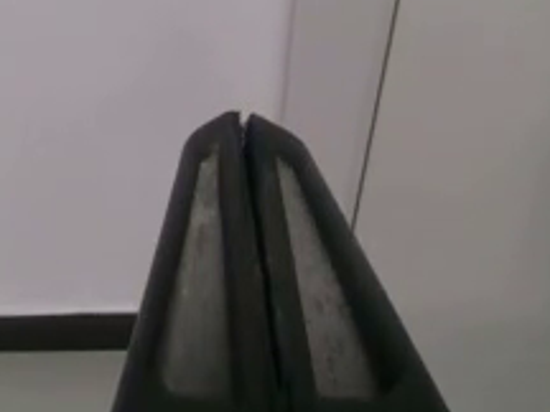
What's the camera's distance to the point at (342, 52)?
71 centimeters
Along the viewing direction, how far away is the point at (176, 105)?
100 centimeters
Taking depth into account, what's the distance between the point at (161, 87) and the point at (67, 171)?
18 centimeters
Along the viewing direction, how far away is the point at (85, 270)?
117 centimeters
in the picture how much farther away the point at (67, 171) is than the point at (507, 240)
27 centimeters
Depth to the point at (446, 29), please.
60 centimeters
Need depth of the point at (161, 87) from the camera.
97 centimeters
